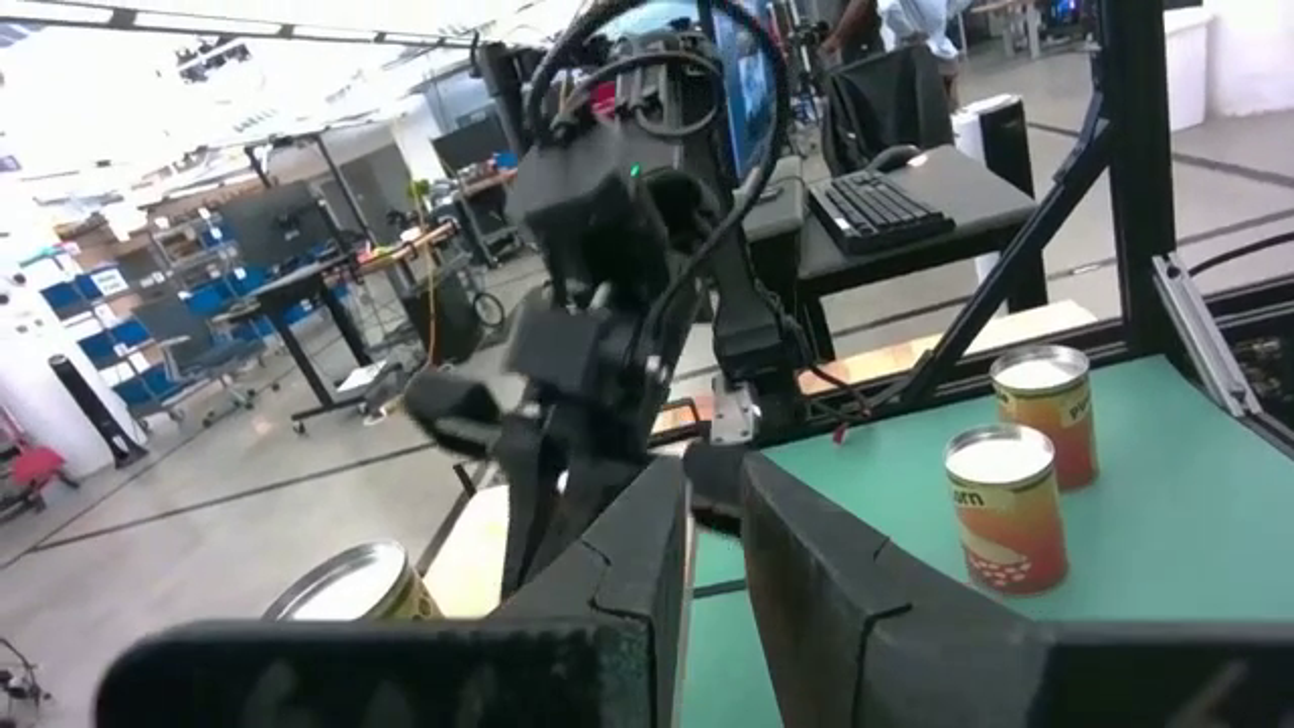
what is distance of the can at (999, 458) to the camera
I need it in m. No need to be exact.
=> Maybe 0.43 meters.
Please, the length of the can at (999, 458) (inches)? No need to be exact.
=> It comes to about 5 inches.
